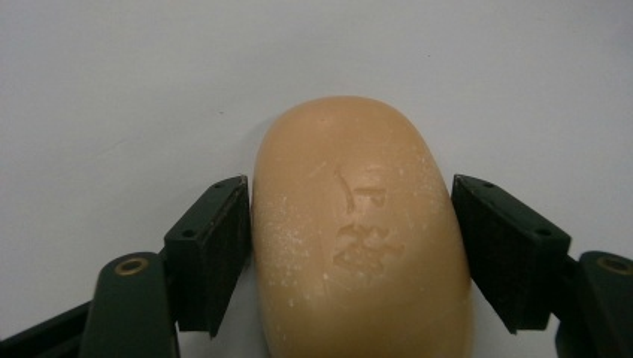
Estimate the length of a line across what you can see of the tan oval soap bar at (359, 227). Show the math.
Actual span ≈ 5.0 cm
Endpoints: (253, 227), (457, 227)
Span in pixels = 457 − 253 = 204 px
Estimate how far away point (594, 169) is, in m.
0.117
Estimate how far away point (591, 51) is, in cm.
14.2
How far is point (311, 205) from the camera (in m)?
0.074
